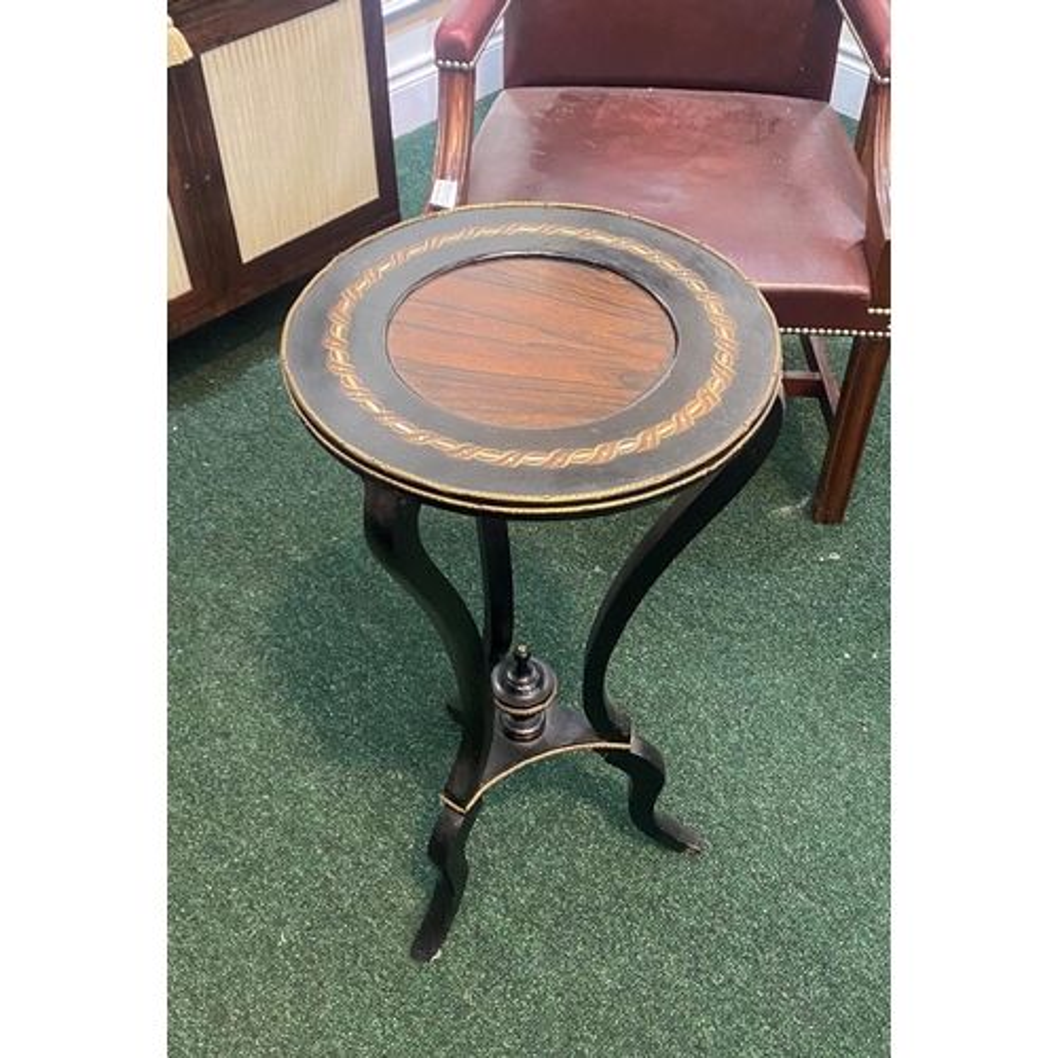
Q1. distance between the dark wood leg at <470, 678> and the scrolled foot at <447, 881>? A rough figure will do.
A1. Approximately 1 foot.

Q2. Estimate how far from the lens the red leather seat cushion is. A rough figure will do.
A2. Approximately 7 feet.

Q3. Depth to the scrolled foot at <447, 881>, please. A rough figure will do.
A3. Approximately 6 feet.

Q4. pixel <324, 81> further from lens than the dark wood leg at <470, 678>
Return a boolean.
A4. True

